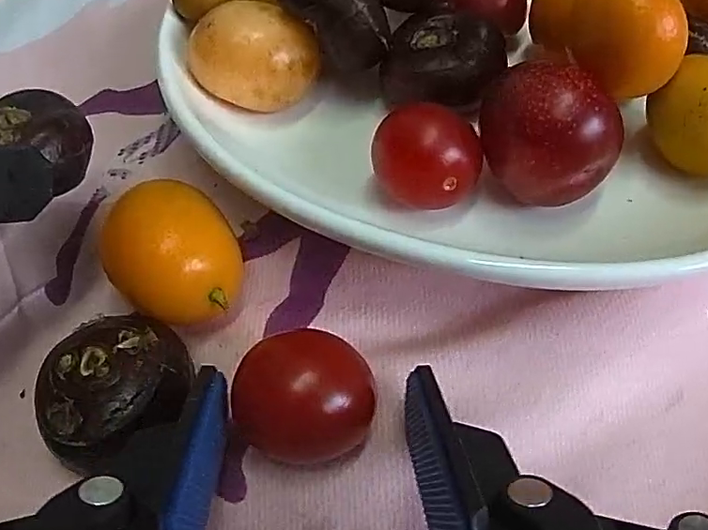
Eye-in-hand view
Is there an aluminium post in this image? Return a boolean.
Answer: false
At which pixel can you see a red tomato, and how far away, in cm?
Answer: <302, 395>, 11.2 cm
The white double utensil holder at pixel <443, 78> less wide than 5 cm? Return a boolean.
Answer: I can't answer that: there isn't a white double utensil holder in the photo.
Point to an orange kumquat.
Answer: <173, 249>
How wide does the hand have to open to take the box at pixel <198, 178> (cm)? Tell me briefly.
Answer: I can't tell, because I don't see any box.
